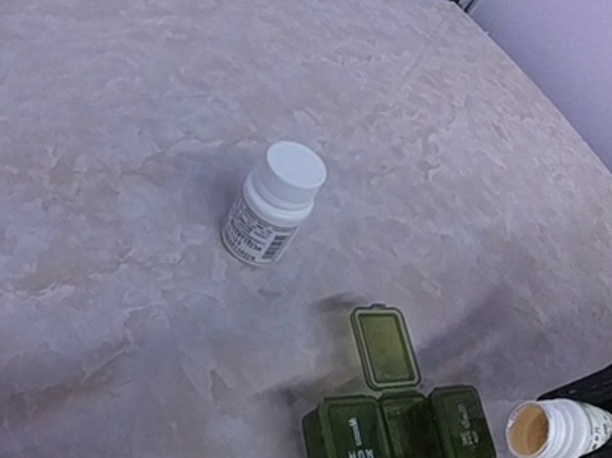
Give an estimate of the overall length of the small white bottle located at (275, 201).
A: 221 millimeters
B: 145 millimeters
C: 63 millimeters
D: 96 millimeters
C
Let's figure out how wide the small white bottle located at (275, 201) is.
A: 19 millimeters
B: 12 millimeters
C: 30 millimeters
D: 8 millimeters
C
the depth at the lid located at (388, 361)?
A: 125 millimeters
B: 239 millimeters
B
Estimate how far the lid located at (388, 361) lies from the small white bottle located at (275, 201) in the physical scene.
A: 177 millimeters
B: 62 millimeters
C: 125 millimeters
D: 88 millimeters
D
